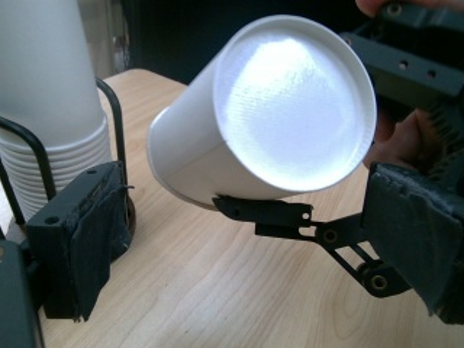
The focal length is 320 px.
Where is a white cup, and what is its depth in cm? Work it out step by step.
Position in the image: (261, 135)
Edges: (205, 68), (328, 185)
Size in pixels = sqrt((328 - 205)^2 + (185 - 68)^2) = 170 px
Real size ≈ 5.7 cm
Depth = focal length * real size / size in pixels = 320 * 5.7 / 170 = 10.7 cm
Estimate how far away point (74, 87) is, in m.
0.194
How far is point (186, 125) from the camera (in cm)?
12.0
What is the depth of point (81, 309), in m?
0.074
